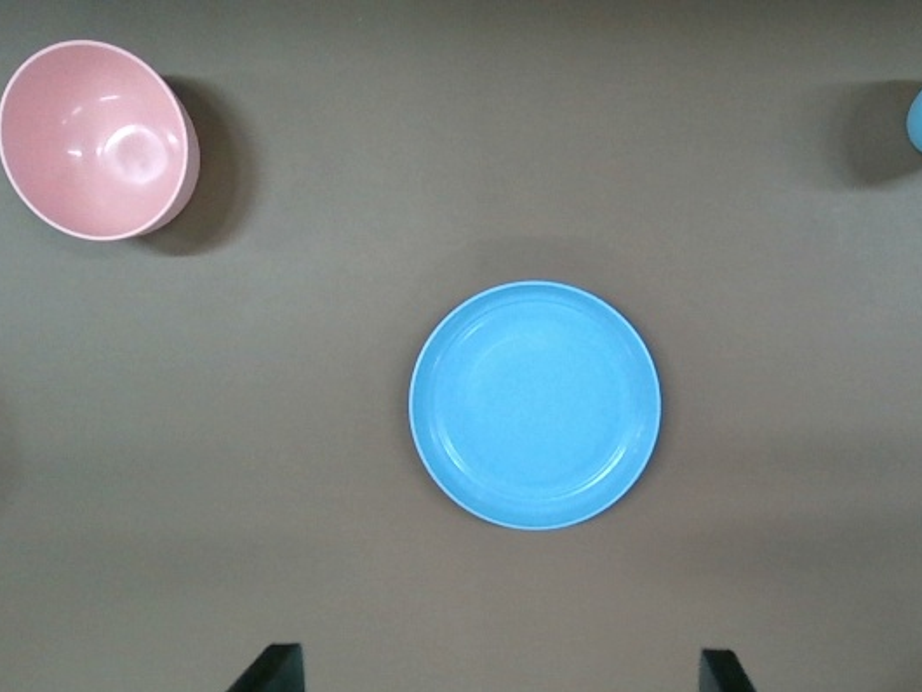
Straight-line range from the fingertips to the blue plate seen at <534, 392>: 15.5 inches.
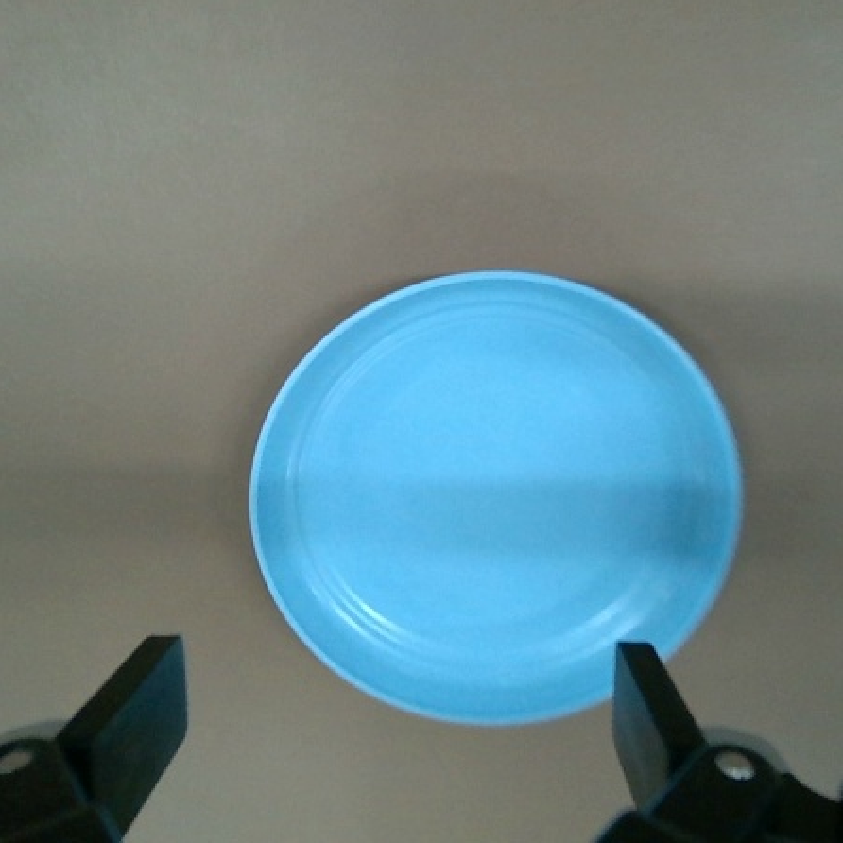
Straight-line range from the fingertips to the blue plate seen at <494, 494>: 6.1 inches.
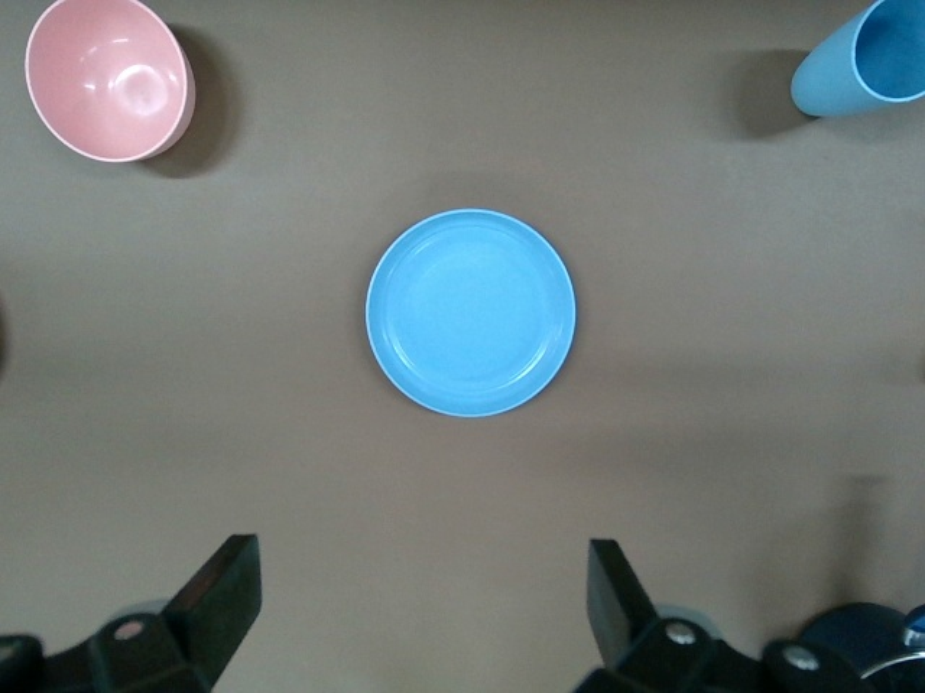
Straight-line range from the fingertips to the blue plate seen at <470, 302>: 15.6 inches.
